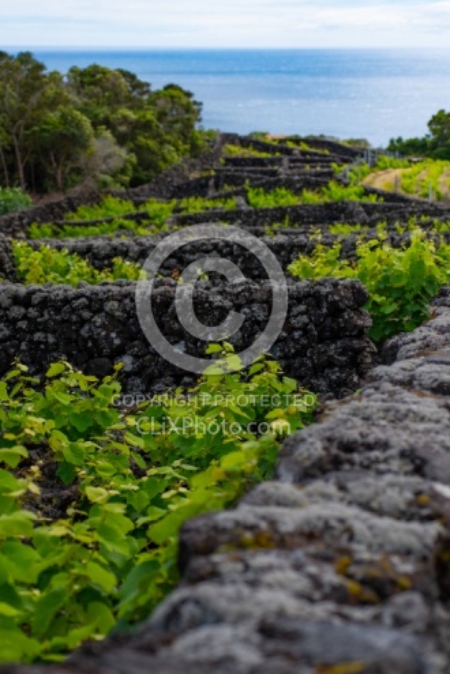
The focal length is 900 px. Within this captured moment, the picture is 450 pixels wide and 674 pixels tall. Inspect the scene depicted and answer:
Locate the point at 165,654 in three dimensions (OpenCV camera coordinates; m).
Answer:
(-0.12, 0.67, 1.90)

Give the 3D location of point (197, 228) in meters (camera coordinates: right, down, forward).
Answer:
(-0.58, -2.25, 18.46)

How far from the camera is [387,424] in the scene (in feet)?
10.6

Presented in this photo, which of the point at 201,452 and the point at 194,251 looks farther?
the point at 194,251

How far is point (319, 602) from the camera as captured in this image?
2102 mm

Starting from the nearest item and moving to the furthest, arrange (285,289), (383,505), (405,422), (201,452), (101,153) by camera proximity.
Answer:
(383,505) < (405,422) < (201,452) < (285,289) < (101,153)

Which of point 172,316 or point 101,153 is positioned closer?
point 172,316

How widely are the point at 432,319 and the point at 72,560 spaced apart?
10.7ft

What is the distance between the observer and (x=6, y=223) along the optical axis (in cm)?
2520

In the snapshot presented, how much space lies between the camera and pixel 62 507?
550cm

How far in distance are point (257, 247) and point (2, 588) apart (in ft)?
37.2

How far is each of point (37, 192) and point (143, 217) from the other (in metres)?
16.9

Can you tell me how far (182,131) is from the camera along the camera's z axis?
5876 cm

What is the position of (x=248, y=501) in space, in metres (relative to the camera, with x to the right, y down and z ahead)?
(0.07, 0.50, 2.72)

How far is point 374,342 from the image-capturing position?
896 cm

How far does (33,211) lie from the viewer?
2792cm

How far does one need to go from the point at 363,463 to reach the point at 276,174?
119ft

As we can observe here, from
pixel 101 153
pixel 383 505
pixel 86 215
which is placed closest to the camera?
pixel 383 505

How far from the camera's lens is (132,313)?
8674mm

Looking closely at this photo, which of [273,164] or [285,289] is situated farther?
[273,164]

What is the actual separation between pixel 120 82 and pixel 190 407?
5498 cm

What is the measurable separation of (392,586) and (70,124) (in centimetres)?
3991

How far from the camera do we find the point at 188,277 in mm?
12159
